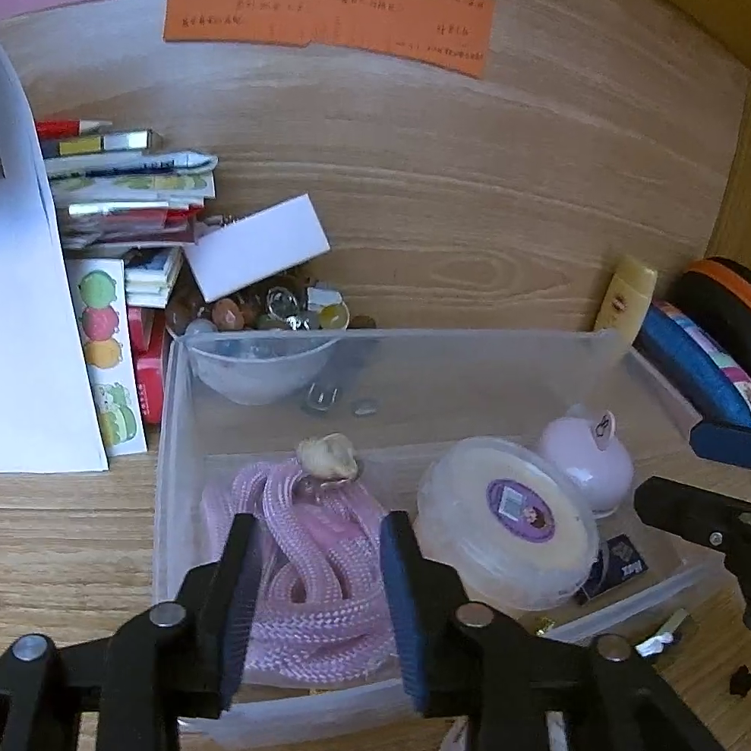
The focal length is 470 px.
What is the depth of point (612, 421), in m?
0.203
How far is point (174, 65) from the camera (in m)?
0.213
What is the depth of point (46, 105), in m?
0.205
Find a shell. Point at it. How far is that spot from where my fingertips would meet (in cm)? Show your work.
Where the fingertips would meet: at (322, 530), depth ≈ 13.1 cm
Shell: at (327, 455), depth ≈ 19.2 cm
Forward = object depth - fingertip depth = 19.2 - 13.1 = 6.1 cm
Right of the fingertips ≈ 0.2 cm
Down from the fingertips ≈ -1.5 cm
Total distance = √(forward² + right² + down²) = √(6.1² + 0.2² + (-1.5)²) = 6.3 cm
